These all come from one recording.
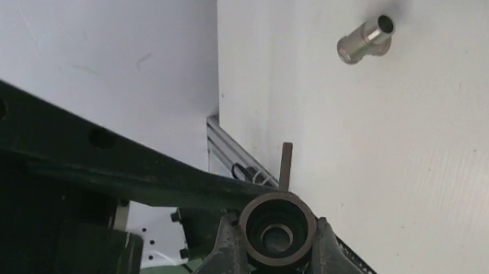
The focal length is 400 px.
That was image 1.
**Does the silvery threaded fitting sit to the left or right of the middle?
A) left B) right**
B

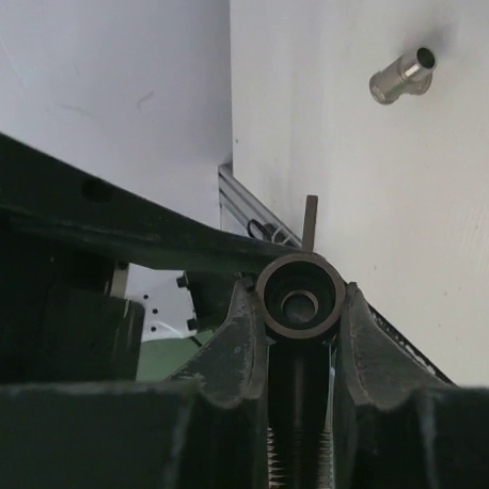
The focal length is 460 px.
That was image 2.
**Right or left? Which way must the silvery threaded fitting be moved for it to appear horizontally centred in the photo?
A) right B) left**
B

